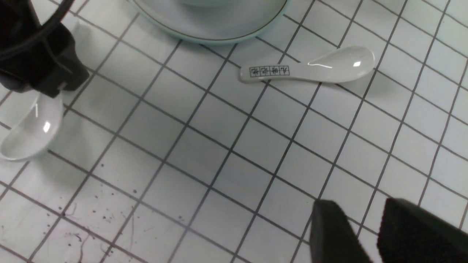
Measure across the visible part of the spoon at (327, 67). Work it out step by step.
Physical size ~ 12.3 cm
Opposite edges: (252, 81), (374, 59)
Size in the image = sqrt((374 - 252)**2 + (81 - 59)**2) = 124 px
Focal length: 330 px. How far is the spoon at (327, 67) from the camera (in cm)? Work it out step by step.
Distance from the camera = focal length * physical size / size in the image = 330 * 12.3 / 124 = 32.7 cm
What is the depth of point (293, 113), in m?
0.335
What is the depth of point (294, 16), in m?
0.363
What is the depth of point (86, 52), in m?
0.310
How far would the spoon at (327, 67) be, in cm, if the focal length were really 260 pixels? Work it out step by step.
Distance from the camera = focal length * physical size / size in the image = 260 * 12.3 / 124 = 25.8 cm
